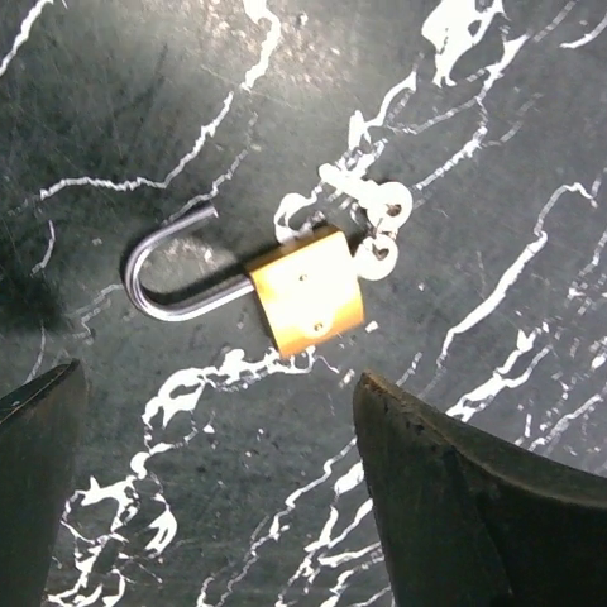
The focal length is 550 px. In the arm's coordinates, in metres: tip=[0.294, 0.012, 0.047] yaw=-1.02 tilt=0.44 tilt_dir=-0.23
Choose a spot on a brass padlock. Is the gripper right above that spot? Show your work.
Brass padlock: at (302, 277)
Spot straight below the gripper: (187, 316)
Error right in the image ≈ 0.033 m
Error up in the image ≈ 0.014 m
Image right, in the arm's axes = (cos(yaw), sin(yaw)) = (cos(-1.02), sin(-1.02)) = (0.523, -0.852)
Image up, in the arm's axes = (-sin(yaw), cos(yaw)) = (0.852, 0.523)
Move = error right × image right + error up × image up = 0.033 × (0.523, -0.852) + 0.014 × (0.852, 0.523) = (0.029, -0.021) m
New position = tip + move = (0.294, 0.012) + (0.029, -0.021) = (0.323, -0.009) m
Distance to move = √(0.029² + (-0.021)²) = 0.036 m
Lined up (within 0.02 m)? 0.036 ≥ 0.02, so no
